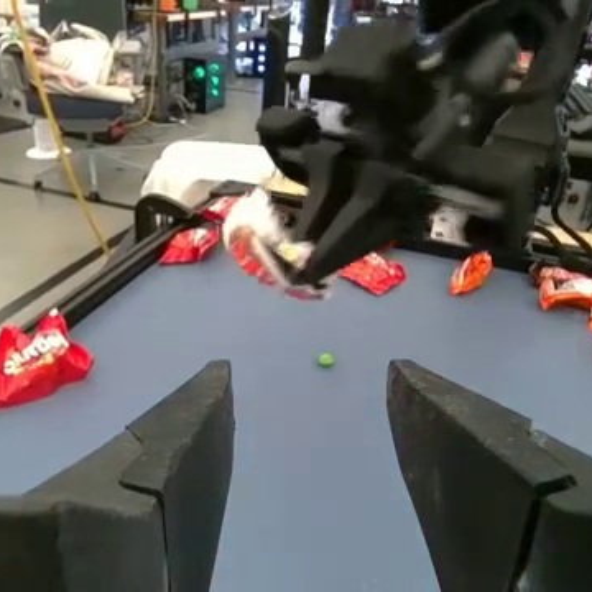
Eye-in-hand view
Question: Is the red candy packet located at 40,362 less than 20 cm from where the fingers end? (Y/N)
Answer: N

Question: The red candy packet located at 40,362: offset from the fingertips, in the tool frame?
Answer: left 17.5 cm, down 12.1 cm, forward 25.5 cm

